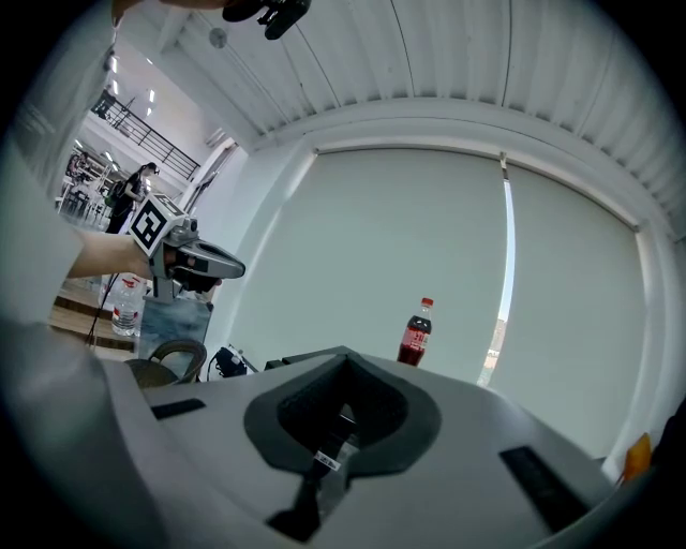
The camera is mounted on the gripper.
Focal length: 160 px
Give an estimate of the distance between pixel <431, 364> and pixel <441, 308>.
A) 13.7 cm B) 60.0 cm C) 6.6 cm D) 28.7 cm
D) 28.7 cm
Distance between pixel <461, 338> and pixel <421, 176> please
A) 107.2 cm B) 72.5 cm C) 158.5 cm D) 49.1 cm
A) 107.2 cm
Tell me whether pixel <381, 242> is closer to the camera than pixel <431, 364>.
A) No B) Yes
A) No
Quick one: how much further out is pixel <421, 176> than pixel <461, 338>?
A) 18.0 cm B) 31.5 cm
B) 31.5 cm
